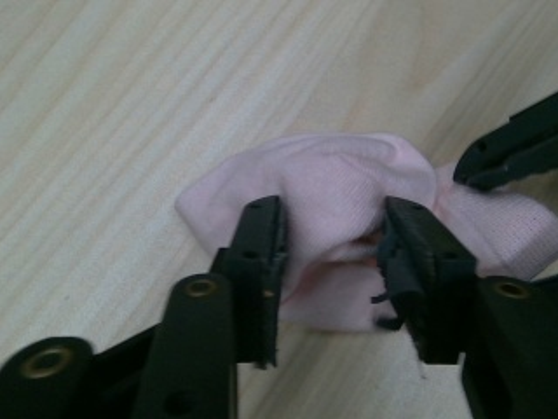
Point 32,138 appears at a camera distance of 13.9 cm.
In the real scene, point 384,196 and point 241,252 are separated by 4.2 cm, point to point.
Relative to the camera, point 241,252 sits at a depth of 7.1 cm.
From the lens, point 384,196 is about 9.3 cm away.
